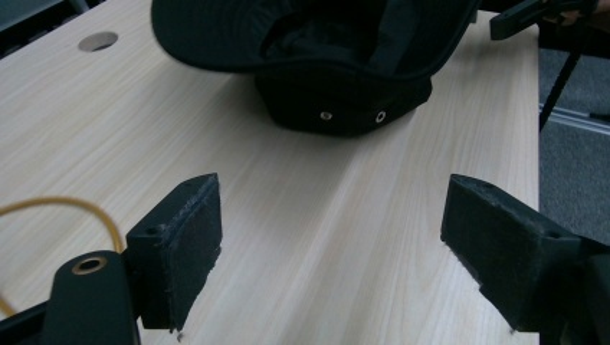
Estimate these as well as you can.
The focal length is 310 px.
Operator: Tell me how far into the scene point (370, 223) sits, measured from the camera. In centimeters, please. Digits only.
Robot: 23.2
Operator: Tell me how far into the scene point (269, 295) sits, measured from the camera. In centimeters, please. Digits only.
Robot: 20.3
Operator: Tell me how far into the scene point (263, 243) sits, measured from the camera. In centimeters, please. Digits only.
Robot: 22.5
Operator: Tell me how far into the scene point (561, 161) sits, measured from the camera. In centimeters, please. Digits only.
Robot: 111.8
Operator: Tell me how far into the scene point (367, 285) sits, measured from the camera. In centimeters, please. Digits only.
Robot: 20.5
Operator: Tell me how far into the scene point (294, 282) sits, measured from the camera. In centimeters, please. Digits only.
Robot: 20.8
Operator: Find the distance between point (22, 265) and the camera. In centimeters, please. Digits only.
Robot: 21.9
